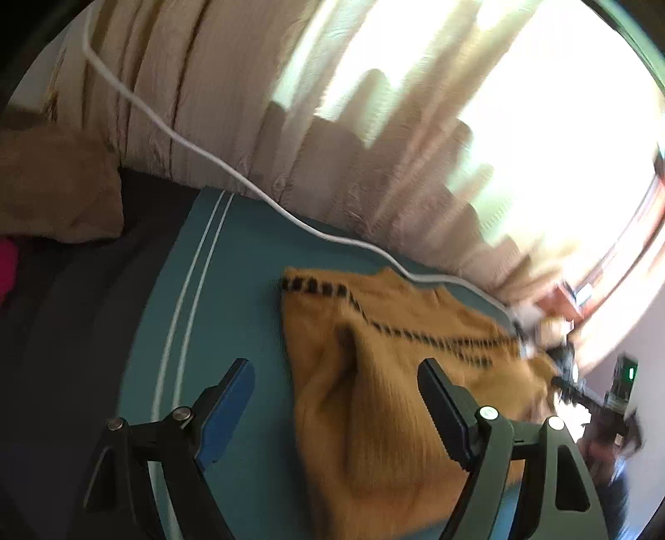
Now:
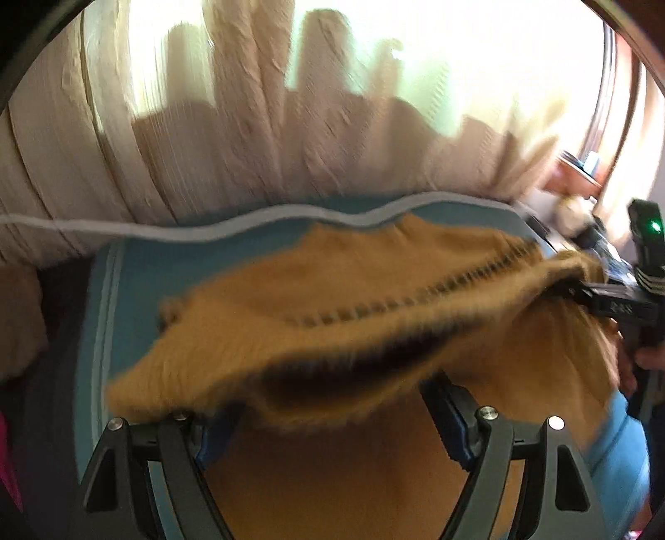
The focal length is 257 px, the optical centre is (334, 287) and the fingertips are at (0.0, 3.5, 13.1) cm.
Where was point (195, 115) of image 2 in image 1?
[350, 144]
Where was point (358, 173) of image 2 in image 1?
[419, 243]
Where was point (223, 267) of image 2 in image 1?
[324, 266]
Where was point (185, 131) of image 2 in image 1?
[336, 150]
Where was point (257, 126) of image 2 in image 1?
[389, 183]
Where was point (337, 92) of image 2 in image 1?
[438, 184]
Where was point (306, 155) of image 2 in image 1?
[397, 216]
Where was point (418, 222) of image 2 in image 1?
[447, 294]
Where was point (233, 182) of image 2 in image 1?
[342, 208]
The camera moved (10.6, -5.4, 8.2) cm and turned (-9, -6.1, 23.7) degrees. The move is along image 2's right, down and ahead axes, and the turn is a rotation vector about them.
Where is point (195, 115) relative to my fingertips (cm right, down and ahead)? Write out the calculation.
In image 1: (350, 144)
Lens distortion: too large to triangulate
Depth ≈ 18.9 cm
Right of the camera ≈ -14.2 cm
Down from the camera ≈ -17.6 cm
From the fingertips = (right, down, depth) - fingertips = (-14.2, -17.6, 18.9) - (0.0, 3.5, 13.1) = (-14.2, -21.1, 5.8) cm
Between the fingers? no
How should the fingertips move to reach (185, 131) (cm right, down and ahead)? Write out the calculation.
In image 1: (336, 150)
Lens distortion: too large to triangulate
Depth ≈ 19.7 cm
Right of the camera ≈ -15.6 cm
Down from the camera ≈ -16.2 cm
From the fingertips = (right, down, depth) - fingertips = (-15.6, -16.2, 19.7) - (0.0, 3.5, 13.1) = (-15.6, -19.7, 6.6) cm
Between the fingers? no
